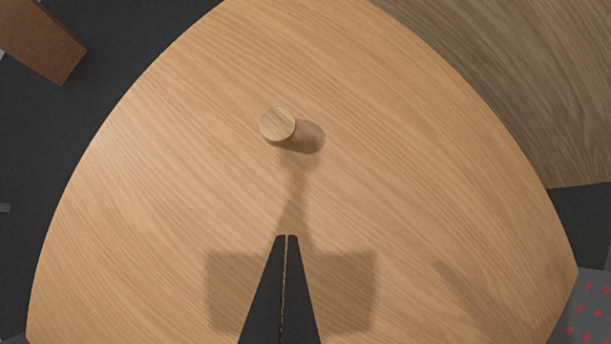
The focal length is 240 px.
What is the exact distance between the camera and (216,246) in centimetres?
20.6

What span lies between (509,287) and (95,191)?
1.849 feet

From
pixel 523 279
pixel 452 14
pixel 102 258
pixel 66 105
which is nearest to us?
pixel 102 258

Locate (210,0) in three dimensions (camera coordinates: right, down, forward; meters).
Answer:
(-0.599, -1.081, 1.124)

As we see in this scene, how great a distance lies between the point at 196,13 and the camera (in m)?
1.105

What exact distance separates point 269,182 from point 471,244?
24.4 centimetres

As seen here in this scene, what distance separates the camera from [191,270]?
20.1 cm

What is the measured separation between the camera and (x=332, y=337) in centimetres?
20.1

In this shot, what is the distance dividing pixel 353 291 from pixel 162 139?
250mm

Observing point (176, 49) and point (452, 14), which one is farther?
point (452, 14)

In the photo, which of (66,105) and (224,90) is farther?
(66,105)

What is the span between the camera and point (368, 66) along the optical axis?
240 millimetres

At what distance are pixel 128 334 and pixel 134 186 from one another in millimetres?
189

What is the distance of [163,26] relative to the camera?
42.64 inches

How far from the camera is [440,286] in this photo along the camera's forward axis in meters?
0.215

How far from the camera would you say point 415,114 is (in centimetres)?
23.7

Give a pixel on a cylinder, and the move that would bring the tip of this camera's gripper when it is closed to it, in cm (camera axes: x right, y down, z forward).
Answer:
[278,126], offset (-1.5, -7.1, 9.0)

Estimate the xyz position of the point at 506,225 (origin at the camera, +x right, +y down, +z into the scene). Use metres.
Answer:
(0.272, 0.072, 0.231)
